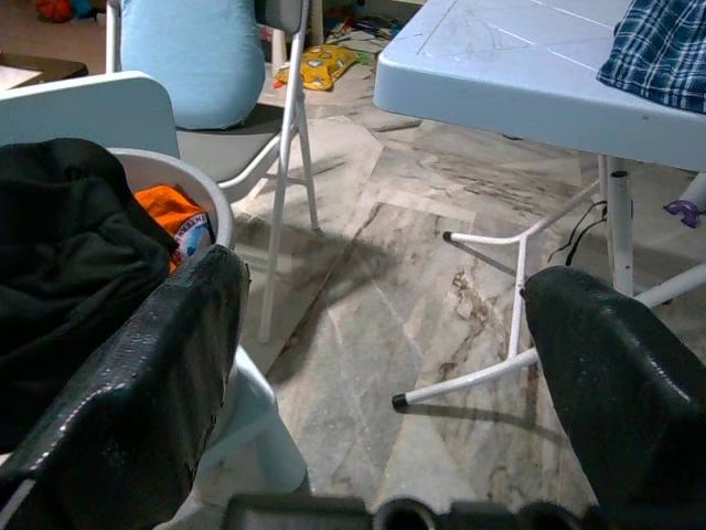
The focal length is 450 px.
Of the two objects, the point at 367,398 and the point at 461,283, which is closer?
the point at 367,398

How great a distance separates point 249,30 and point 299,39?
9.7 cm

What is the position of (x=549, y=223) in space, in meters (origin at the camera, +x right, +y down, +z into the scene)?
(0.467, -0.093, 1.061)

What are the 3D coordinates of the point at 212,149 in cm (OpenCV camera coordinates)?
(-26.8, -21.5, 84.8)

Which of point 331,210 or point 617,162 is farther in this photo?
point 331,210

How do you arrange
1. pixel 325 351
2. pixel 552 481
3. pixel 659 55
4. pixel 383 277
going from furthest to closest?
1. pixel 383 277
2. pixel 325 351
3. pixel 552 481
4. pixel 659 55

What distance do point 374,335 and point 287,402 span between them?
0.254 metres

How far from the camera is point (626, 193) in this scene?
61.3 centimetres

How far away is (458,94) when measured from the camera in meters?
0.370

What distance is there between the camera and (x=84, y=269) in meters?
0.326

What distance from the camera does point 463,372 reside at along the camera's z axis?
3.275 ft

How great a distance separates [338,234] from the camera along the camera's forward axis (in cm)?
128.6

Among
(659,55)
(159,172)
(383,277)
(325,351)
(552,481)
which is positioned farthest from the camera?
(383,277)

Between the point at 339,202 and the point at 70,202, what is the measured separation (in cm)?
104.8

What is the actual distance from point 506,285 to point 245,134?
75.3 cm

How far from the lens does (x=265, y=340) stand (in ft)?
3.377

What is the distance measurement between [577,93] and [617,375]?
1.089ft

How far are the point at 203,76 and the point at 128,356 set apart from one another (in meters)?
0.912

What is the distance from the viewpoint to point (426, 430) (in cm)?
90.5

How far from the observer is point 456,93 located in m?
0.370

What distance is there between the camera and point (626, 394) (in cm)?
6.9

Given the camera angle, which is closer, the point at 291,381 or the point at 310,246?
the point at 291,381

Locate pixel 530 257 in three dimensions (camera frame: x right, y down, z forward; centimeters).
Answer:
(49.1, -1.4, 124.2)
